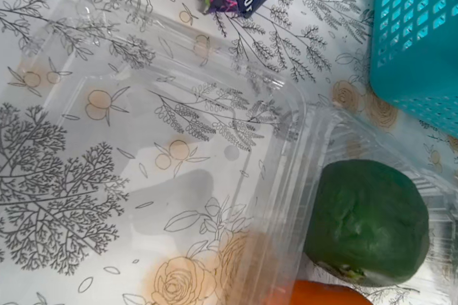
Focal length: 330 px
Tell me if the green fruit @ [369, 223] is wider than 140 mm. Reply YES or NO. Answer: NO.
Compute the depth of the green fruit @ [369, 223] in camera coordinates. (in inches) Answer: 6.6
